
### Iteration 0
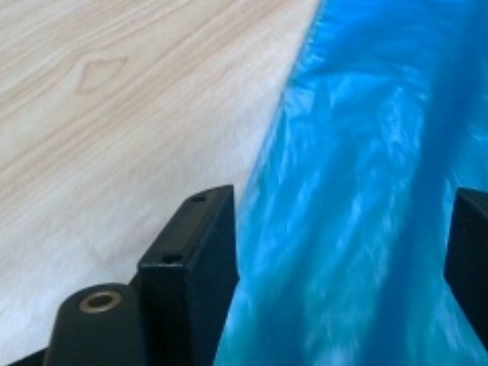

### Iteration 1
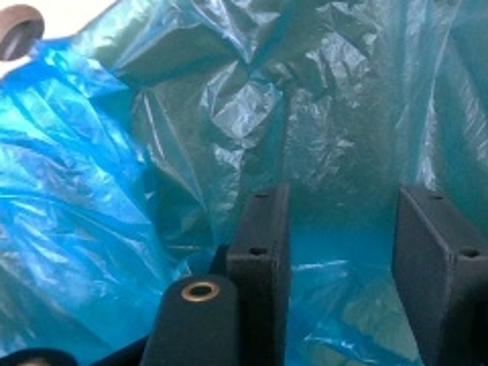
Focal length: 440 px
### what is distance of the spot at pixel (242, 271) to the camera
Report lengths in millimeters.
76

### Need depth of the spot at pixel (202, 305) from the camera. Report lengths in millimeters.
69

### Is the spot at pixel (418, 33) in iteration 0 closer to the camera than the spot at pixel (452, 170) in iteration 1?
no

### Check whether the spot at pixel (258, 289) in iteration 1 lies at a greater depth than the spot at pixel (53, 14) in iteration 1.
no

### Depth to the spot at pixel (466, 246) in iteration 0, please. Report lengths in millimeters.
89

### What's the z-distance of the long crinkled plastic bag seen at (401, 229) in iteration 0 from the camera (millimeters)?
143

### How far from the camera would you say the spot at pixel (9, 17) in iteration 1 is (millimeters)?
370

